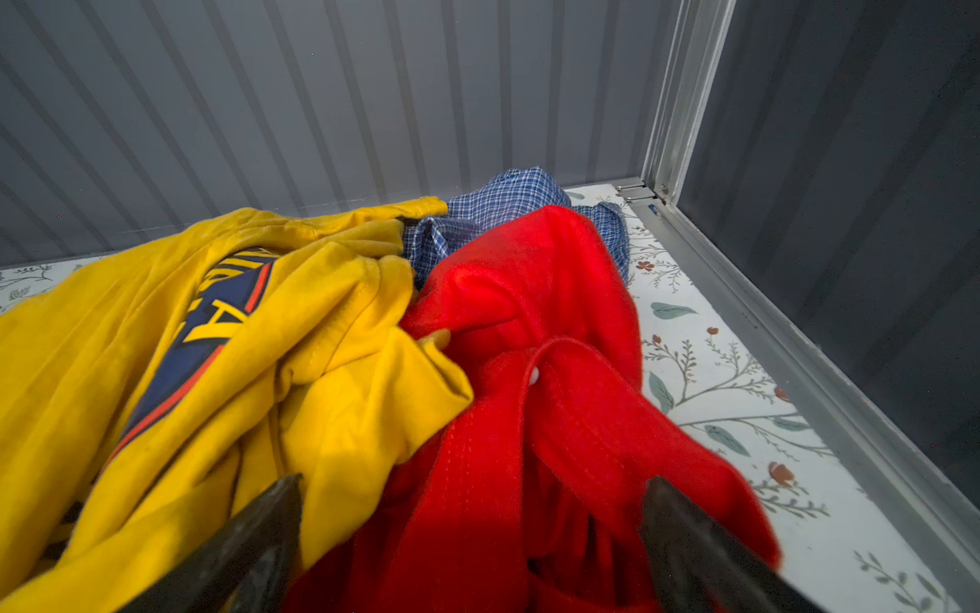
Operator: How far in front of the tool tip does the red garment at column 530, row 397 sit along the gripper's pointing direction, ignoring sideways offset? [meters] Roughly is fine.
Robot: 0.03m
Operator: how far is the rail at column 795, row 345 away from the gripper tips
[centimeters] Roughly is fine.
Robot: 30cm
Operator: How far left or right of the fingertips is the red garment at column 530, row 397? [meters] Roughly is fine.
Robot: 0.02m right
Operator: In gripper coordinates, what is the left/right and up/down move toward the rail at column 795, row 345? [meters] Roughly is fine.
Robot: 0.25m right, then 0.06m down
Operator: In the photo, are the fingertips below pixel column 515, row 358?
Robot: yes
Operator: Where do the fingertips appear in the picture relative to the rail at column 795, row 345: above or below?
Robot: below
